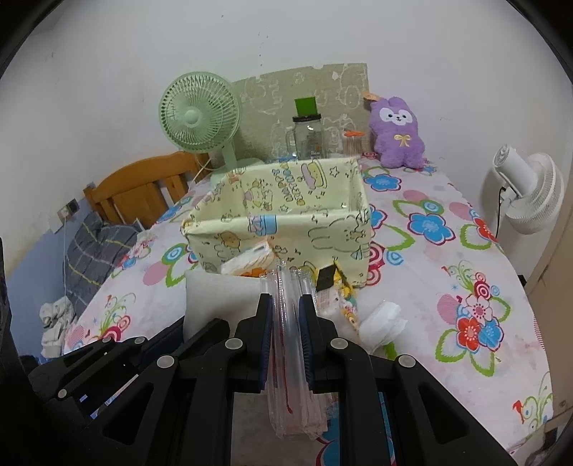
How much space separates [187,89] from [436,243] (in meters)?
0.574

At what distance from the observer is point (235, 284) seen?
0.459 feet

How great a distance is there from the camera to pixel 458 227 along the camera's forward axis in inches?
10.76

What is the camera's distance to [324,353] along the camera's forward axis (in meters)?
0.074

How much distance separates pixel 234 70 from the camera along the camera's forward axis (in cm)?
50.9

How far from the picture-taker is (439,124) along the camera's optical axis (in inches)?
18.89

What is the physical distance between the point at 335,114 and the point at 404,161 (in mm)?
250

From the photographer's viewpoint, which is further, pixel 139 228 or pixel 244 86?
pixel 139 228

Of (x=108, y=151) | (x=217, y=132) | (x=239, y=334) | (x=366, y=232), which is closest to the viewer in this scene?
(x=239, y=334)

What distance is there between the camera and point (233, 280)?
0.142 meters

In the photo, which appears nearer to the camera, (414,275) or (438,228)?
(414,275)

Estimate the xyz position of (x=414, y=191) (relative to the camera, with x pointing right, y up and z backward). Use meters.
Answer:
(0.259, 0.109, -0.377)

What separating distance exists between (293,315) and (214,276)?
0.058m

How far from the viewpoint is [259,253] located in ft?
0.650

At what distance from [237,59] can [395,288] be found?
720 mm

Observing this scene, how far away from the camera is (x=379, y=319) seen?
182 mm

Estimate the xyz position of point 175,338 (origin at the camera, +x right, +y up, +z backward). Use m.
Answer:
(-0.067, -0.057, -0.115)

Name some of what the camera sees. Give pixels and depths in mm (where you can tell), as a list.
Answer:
- clear plastic pouch (288, 315)
- yellow cartoon-print fabric bin (283, 229): 199 mm
